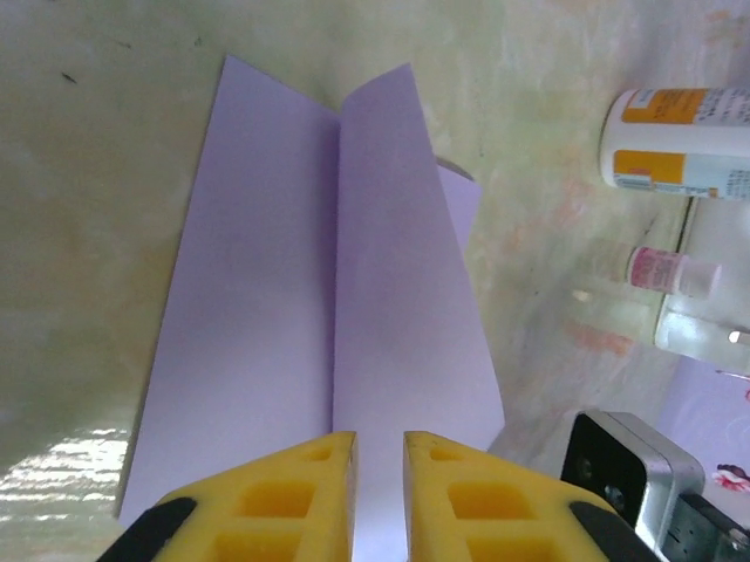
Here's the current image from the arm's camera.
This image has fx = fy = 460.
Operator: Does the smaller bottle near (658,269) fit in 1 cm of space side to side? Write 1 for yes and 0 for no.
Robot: 0
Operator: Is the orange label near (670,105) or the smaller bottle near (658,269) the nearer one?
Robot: Pretty sure it's the orange label.
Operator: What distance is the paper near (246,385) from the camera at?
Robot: I'd say 11.5 cm.
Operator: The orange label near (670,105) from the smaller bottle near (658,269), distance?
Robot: 13.4 cm
